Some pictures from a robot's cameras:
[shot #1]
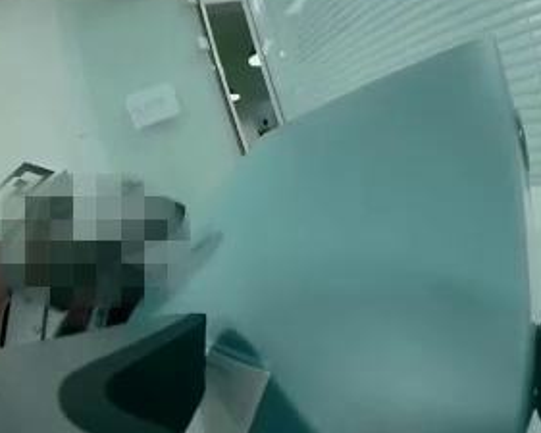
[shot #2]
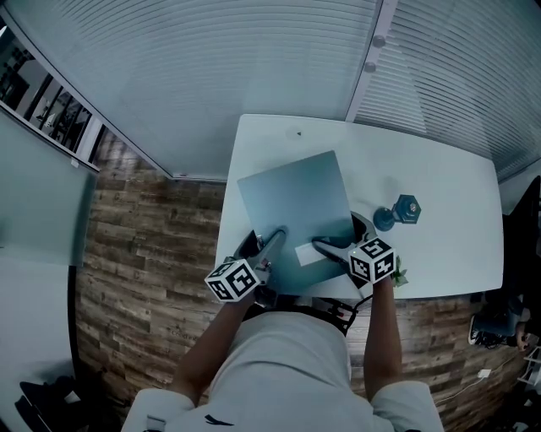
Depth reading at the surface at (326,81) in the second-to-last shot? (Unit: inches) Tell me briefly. Estimated at 28.9 inches.
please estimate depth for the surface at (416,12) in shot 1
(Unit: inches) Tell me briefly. 15.3 inches, roughly.
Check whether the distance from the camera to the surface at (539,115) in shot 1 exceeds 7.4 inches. Yes
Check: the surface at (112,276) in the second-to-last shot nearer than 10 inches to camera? Yes
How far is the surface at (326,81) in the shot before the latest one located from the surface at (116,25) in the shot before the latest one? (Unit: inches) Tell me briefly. Straight line: 60.7 inches.
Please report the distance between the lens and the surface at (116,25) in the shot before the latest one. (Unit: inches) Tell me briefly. Maybe 60.0 inches.
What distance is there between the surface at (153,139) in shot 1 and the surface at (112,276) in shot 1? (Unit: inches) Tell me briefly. It comes to 64.8 inches.
